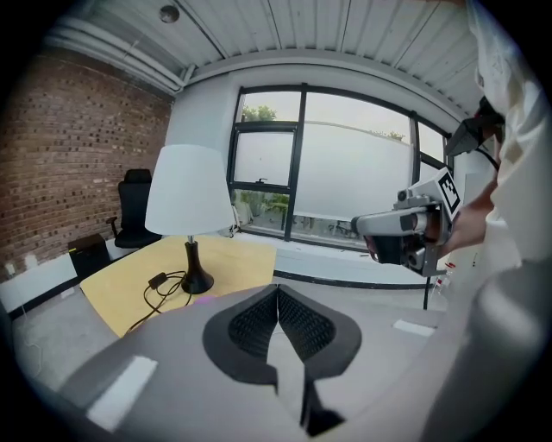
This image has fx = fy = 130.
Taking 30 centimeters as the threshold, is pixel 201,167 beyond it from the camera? nope
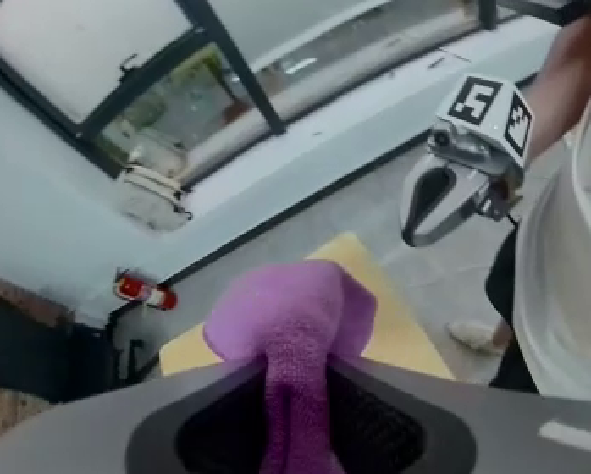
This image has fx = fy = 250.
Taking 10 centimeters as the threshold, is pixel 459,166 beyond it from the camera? yep
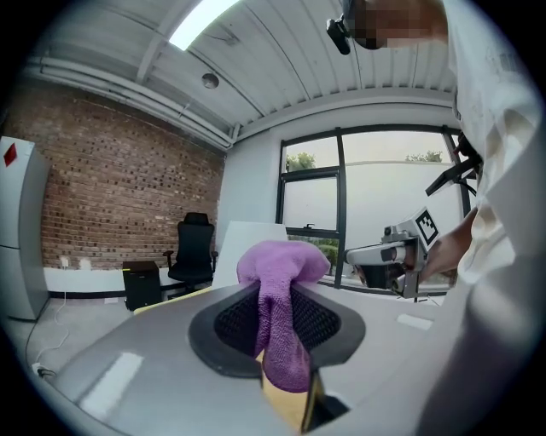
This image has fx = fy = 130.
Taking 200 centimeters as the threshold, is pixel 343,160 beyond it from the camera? nope
